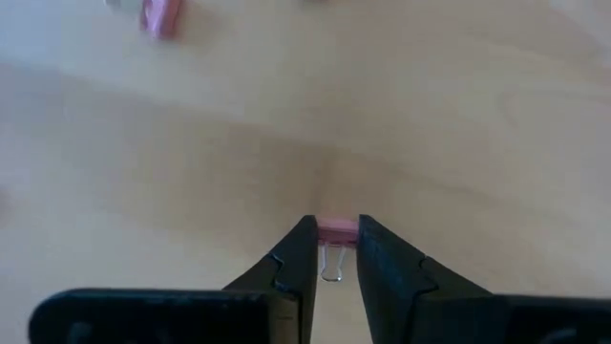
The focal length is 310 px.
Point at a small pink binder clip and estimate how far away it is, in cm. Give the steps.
Pixel: (162, 14)
Endpoints: (140, 19), (176, 19)
Apparent span = 176 - 140 = 36 px
Actual span: about 1.3 cm
Depth = focal length * actual span / apparent span = 310 * 1.3 / 36 = 11.2 cm
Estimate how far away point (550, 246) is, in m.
0.110
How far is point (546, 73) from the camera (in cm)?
9.8
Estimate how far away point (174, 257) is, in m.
0.124
